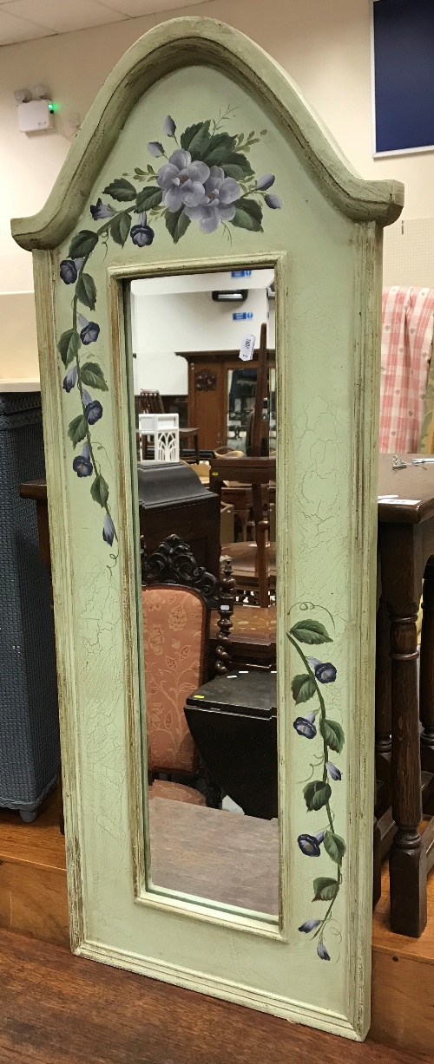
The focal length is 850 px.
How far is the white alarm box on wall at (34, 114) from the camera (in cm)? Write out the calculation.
Edges: (34, 100), (34, 133)
Actual size ≈ 18.3 cm
Size in pixels = 133 - 100 = 33 px
Distance from the camera = focal length × actual size / size in pixels = 850 × 18.3 / 33 = 471.4 cm
